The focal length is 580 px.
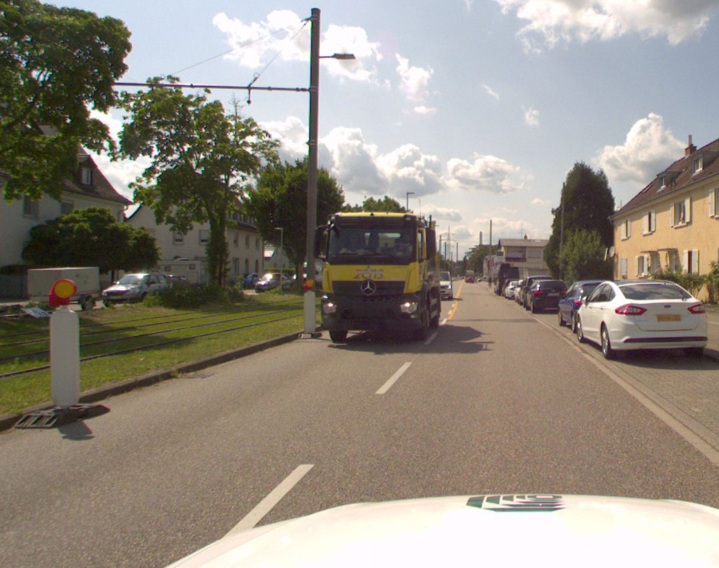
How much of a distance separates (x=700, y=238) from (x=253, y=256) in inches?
2224

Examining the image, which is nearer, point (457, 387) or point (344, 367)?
point (457, 387)

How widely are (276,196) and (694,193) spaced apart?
1260 inches

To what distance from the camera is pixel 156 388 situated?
9.48 m

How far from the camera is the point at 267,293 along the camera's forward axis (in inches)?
1673

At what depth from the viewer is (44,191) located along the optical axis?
24674mm

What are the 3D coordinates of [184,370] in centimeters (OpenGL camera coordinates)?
(-264, -137, -1047)

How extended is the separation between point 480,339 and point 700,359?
19.5 ft

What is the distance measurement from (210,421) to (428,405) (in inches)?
93.8

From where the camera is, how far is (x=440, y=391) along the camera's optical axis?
798 centimetres

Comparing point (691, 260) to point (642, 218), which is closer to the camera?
point (691, 260)

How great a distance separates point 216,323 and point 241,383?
39.9 feet

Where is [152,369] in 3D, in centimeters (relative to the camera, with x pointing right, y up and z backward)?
(-310, -134, -1045)

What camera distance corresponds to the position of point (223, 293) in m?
33.5

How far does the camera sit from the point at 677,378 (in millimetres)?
7769

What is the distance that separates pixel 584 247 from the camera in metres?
47.2

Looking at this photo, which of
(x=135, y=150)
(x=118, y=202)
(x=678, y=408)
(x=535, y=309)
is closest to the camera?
(x=678, y=408)

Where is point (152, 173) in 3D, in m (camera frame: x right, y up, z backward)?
(-10.47, 5.86, -35.08)

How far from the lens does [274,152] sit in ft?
120

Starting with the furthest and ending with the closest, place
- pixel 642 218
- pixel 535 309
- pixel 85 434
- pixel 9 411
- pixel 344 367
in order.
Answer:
pixel 642 218, pixel 535 309, pixel 344 367, pixel 9 411, pixel 85 434

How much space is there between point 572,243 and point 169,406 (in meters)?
46.4

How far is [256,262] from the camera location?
7691 centimetres

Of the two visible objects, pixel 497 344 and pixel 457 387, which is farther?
pixel 497 344
